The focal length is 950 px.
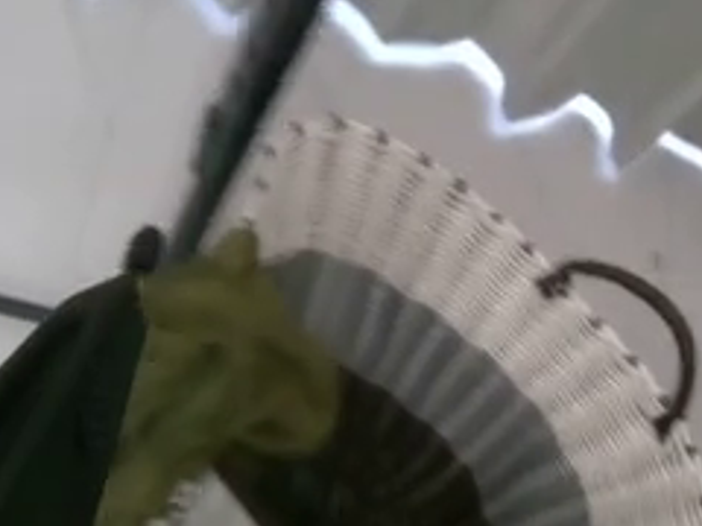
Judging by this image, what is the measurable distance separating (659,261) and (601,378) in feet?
2.399

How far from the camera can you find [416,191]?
2.398 ft

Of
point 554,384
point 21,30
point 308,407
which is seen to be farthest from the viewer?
point 21,30

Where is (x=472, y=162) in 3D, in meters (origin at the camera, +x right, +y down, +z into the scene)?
(0.173, -0.142, 1.336)

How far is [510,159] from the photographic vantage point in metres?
1.359

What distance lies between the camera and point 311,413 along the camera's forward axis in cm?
55.2

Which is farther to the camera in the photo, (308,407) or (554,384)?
(554,384)

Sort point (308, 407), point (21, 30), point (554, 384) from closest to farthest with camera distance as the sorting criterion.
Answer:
point (308, 407) → point (554, 384) → point (21, 30)

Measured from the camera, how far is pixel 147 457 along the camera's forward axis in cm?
52.2

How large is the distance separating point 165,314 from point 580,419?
370mm

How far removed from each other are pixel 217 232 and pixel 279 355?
0.165m

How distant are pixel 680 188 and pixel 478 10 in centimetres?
44.5

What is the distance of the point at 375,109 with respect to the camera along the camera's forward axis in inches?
51.75

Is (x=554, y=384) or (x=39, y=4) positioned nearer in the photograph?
(x=554, y=384)

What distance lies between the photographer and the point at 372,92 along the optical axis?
132.2 centimetres

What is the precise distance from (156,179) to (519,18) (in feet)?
1.727

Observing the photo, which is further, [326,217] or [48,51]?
[48,51]

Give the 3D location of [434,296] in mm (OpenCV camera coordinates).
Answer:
(72, 29, 799)

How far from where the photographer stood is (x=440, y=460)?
3.062 feet

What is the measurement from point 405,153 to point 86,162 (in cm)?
52.8

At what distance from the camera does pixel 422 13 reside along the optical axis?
4.224 ft

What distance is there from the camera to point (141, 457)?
52.4 centimetres

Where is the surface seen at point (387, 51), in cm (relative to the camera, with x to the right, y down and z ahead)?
(5.4, -29.6, 134.5)
